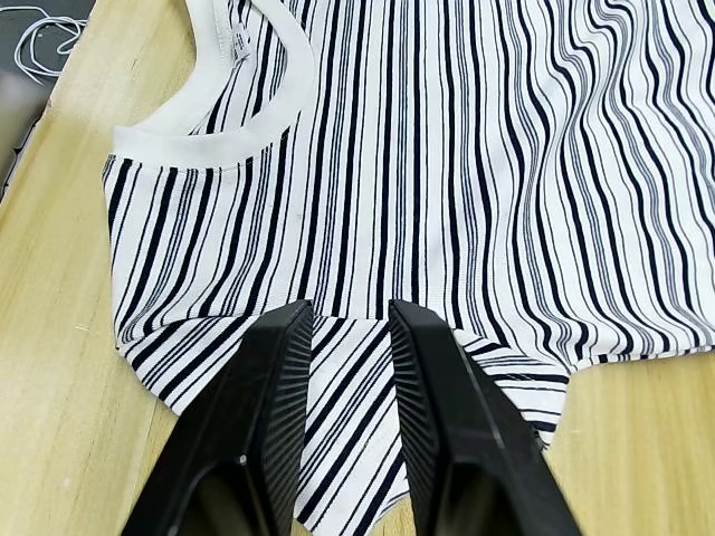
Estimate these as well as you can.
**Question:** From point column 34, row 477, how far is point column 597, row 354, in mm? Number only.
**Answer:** 239

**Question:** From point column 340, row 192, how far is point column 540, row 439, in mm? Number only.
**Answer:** 138

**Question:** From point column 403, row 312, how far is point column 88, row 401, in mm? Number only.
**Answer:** 137

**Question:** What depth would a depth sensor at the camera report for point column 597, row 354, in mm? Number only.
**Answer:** 155

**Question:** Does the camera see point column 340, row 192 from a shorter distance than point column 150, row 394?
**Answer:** no

